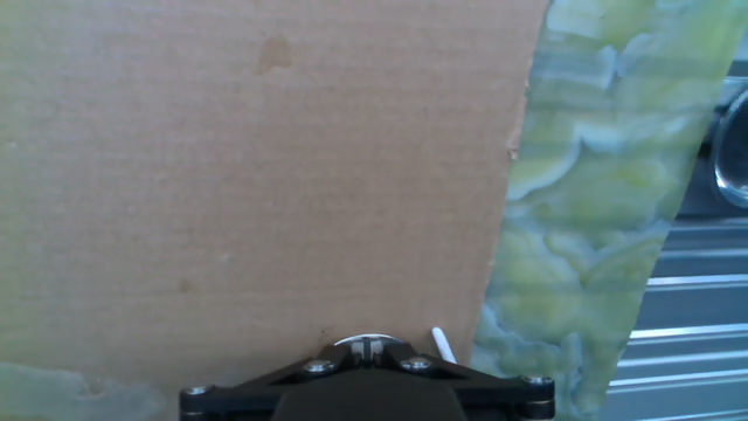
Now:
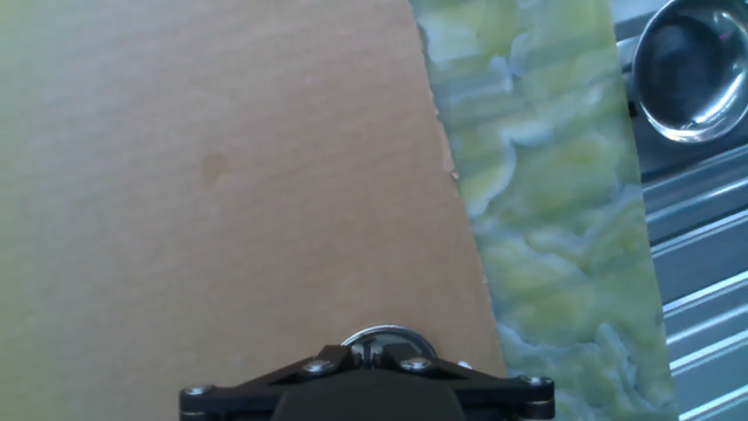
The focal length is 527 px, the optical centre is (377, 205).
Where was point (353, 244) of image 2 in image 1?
[385, 188]
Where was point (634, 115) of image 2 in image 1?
[703, 157]
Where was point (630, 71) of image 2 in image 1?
[723, 114]
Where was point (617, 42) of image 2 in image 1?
[725, 79]
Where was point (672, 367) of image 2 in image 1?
[610, 385]
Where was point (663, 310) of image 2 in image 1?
[629, 337]
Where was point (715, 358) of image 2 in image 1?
[649, 390]
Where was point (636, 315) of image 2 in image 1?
[605, 334]
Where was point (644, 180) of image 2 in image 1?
[677, 220]
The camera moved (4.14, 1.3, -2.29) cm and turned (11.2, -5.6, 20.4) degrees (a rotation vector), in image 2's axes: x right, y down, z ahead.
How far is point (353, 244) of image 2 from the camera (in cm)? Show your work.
Same point in image 1: (385, 188)
Lens distortion: small
Without the rotation = (385, 188) rotated by (-11.2, 5.6, -20.4) degrees = (448, 279)
Disparity in x = 448 - 353 = 95 px
Pixels from centre = 448 - 377 = 71 px
Depth = (focal length · move right - pixels from centre · move ahead) / disparity = (527 · 4.14 - 71 · (-2.29)) / 95 = (2181.78 - (-162.59)) / 95 = 2344.37 / 95 = 24.7 cm
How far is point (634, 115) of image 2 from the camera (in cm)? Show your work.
Same point in image 1: (703, 157)
Lens distortion: small
Without the rotation = (703, 157) rotated by (-11.2, 5.6, -20.4) degrees = (749, 133)
Disparity in x = 749 - 634 = 115 px
Pixels from centre = 749 - 377 = 372 px
Depth = (focal length · move right - pixels from centre · move ahead) / disparity = (527 · 4.14 - 372 · (-2.29)) / 115 = (2181.78 - (-851.88)) / 115 = 3033.66 / 115 = 26.4 cm
